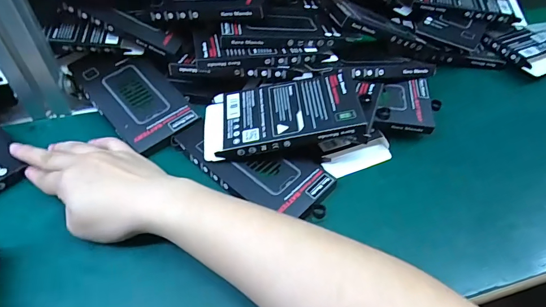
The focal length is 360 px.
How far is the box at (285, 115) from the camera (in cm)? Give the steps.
Edges: (204, 132), (359, 99)
Real size ~ 15.7 cm
Size in the image = sqrt((359 - 204)**2 + (132 - 99)**2) = 158 px
Depth = focal length * real size / size in the image = 360 * 15.7 / 158 = 35.8 cm
